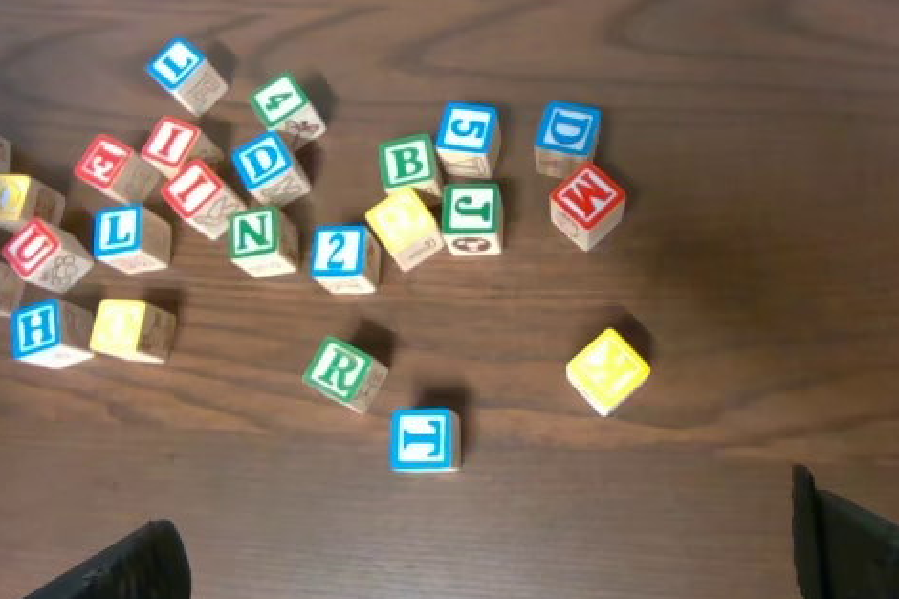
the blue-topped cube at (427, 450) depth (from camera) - 30.8 cm.
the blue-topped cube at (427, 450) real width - 3.5 cm.
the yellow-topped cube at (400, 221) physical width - 3.0 cm.
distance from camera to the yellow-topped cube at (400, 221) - 34.2 cm.
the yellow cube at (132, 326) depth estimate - 35.0 cm.
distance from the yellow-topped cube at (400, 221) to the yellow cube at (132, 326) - 16.4 cm.
